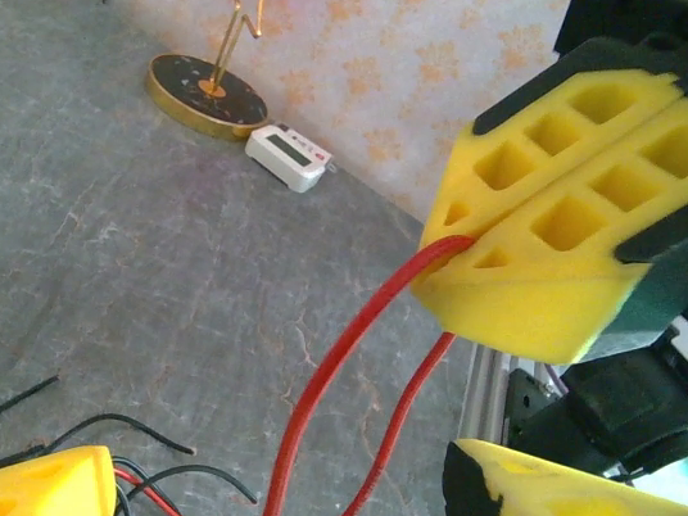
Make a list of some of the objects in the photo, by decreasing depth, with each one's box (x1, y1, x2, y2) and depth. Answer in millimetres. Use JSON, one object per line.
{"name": "round gold lamp base", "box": [146, 54, 267, 140], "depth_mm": 585}
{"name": "white digital device", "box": [245, 125, 332, 193], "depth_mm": 572}

